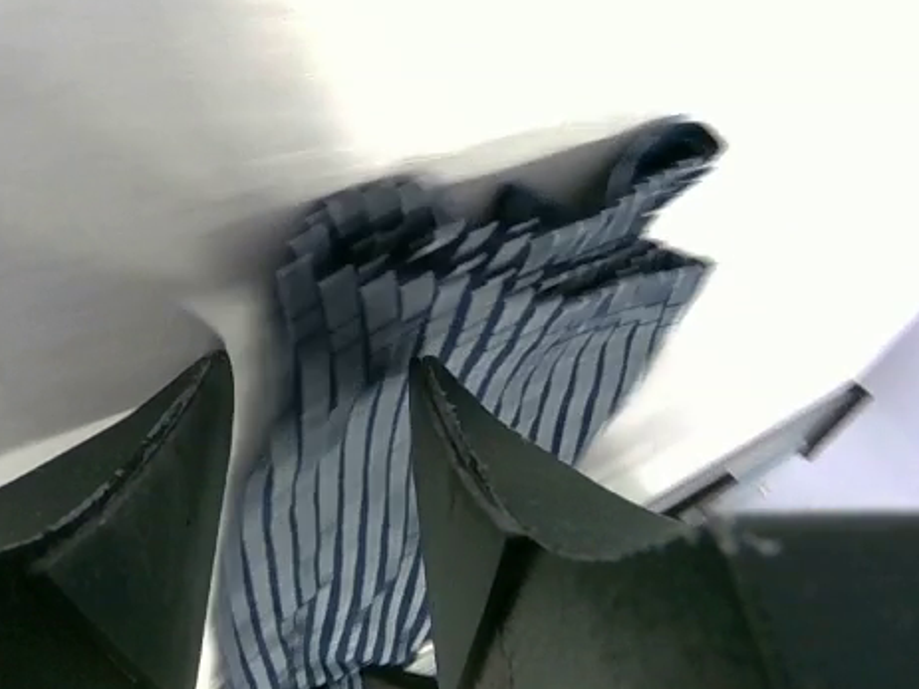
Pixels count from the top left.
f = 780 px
What's the straight-line gap from fingertip to the striped cloth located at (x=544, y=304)?
(A) 2.3 cm
(B) 1.4 cm
(C) 6.1 cm
(D) 3.7 cm

C

